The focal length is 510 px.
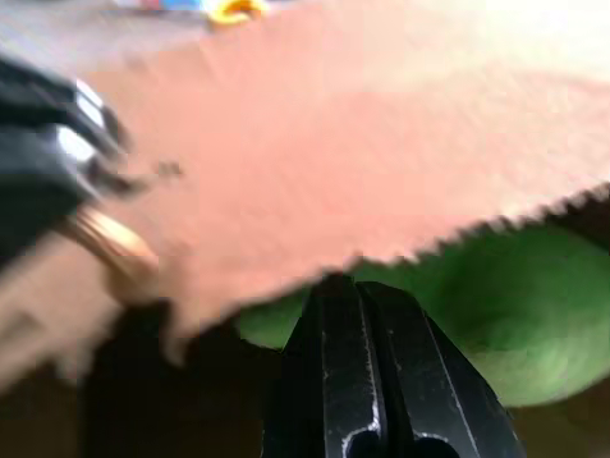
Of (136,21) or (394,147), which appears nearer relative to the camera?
(394,147)

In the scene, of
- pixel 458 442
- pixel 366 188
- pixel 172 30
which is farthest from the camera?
pixel 172 30

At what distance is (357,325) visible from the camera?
0.243 ft

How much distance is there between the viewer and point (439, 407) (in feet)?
0.20

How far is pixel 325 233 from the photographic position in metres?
0.08

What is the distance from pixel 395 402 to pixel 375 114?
6.2cm

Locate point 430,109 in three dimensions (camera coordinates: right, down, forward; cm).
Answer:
(2.6, -2.4, 10.3)

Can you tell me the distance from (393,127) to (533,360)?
0.190 feet

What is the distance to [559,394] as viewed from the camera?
0.363 feet

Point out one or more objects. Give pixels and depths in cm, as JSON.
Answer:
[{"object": "green plush toy", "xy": [516, 314], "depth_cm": 10.9}]

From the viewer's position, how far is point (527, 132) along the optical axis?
0.343ft

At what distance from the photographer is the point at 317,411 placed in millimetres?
60

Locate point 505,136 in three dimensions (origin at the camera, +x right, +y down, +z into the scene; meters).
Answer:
(0.040, -0.018, 0.099)

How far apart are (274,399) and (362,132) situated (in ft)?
0.19

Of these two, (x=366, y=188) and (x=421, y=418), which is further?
(x=366, y=188)

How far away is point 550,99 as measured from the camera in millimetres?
108

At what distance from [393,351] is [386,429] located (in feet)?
0.04

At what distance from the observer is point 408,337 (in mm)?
72
